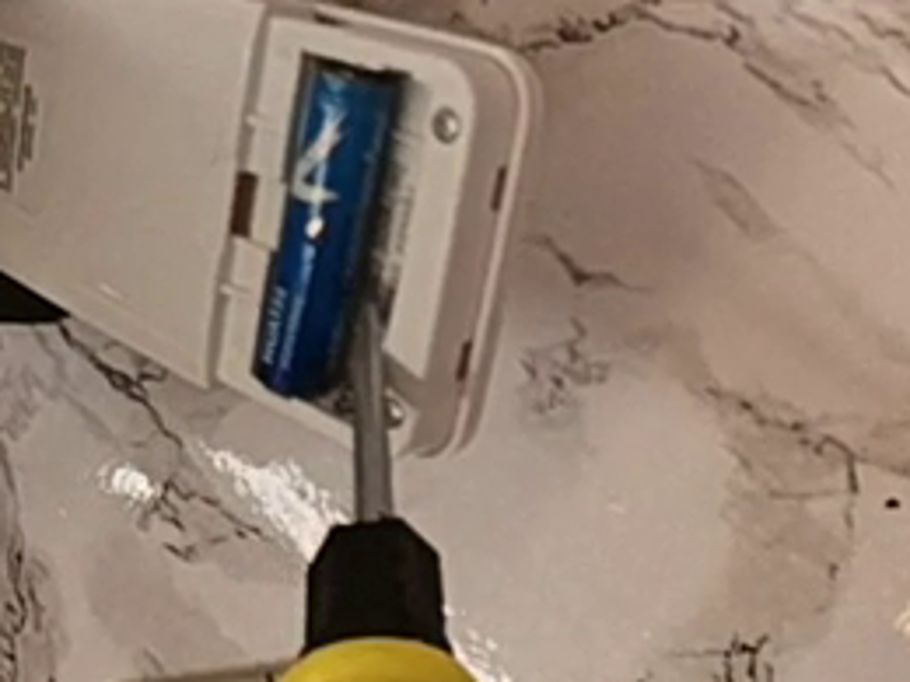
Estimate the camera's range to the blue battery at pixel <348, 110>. Somewhere near 14.8 cm.
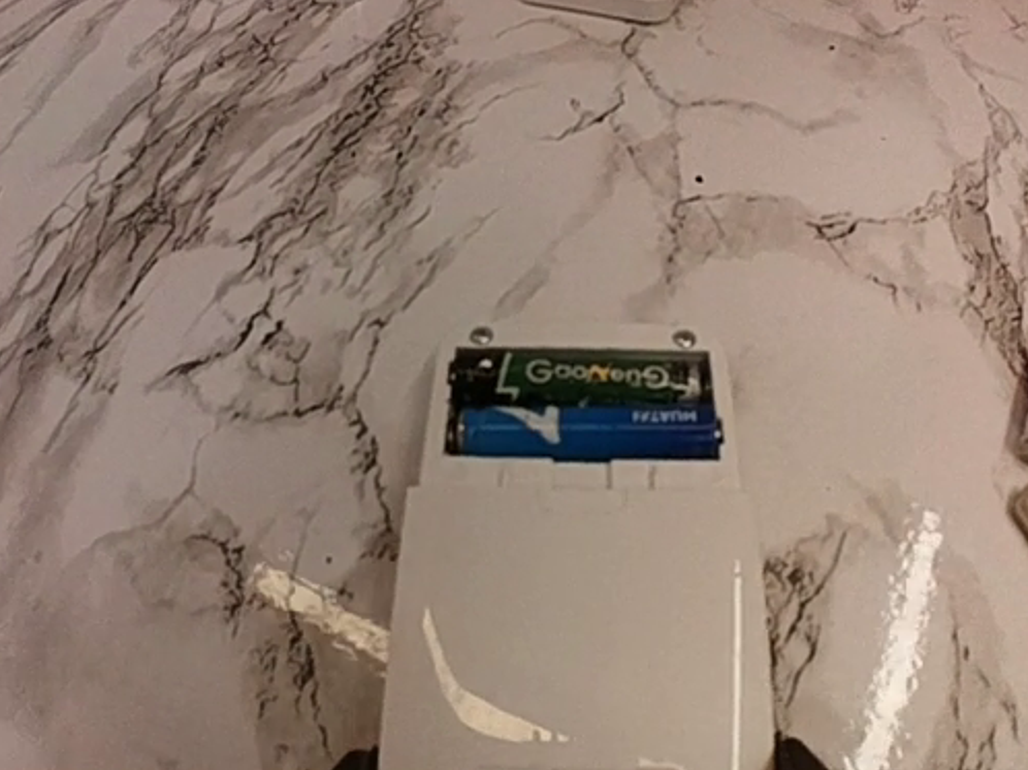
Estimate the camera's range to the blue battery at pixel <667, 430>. Somewhere near 11.6 cm.
